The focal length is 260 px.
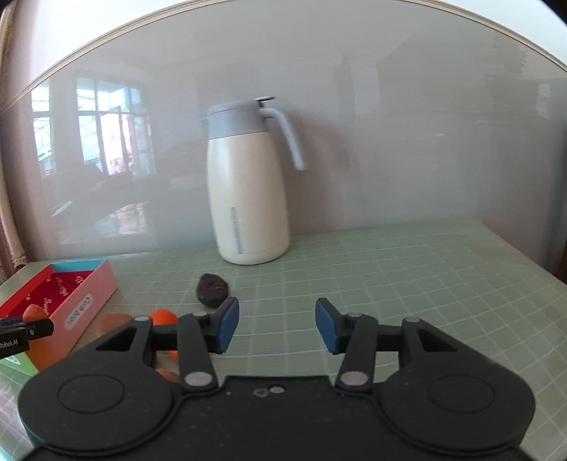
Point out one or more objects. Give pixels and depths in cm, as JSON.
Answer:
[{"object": "box", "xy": [84, 308], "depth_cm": 30.1}, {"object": "dark fruit", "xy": [212, 289], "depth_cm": 33.9}]

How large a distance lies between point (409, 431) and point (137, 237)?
64.9 centimetres

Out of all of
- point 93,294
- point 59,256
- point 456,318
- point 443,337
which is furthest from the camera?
point 59,256

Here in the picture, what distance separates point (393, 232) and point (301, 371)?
0.369 meters

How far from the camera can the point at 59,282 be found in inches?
15.54

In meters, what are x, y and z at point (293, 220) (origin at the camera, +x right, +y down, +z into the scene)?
(0.032, -0.044, 0.548)

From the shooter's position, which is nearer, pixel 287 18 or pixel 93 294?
pixel 93 294

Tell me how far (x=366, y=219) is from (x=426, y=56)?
0.406m

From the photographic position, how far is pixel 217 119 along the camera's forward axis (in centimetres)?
37.7

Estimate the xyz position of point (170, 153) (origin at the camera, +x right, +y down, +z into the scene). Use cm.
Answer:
(-22.7, -18.6, 50.4)

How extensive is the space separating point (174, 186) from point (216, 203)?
17.2 cm

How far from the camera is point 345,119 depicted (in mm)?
473

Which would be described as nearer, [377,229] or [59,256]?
[377,229]

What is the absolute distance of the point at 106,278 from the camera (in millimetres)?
370

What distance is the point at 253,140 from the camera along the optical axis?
0.383 m

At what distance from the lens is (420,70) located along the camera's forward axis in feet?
1.374

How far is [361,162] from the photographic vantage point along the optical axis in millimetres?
502

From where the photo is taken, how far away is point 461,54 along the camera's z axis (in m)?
0.388
